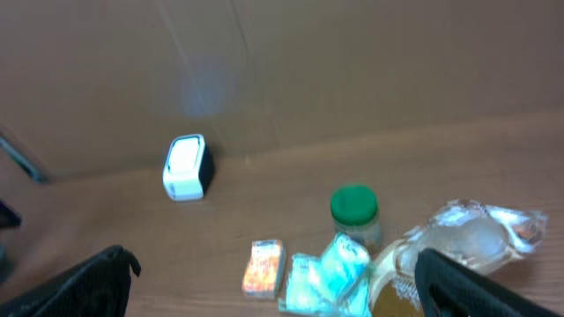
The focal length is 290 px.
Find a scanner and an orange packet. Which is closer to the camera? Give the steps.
Scanner: pixel (188, 167), depth ≈ 62.5 cm
Orange packet: pixel (263, 266), depth ≈ 42.3 cm
Depths: 42.3 < 62.5
Answer: orange packet
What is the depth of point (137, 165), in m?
0.828
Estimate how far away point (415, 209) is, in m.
0.464
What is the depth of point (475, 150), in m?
0.532
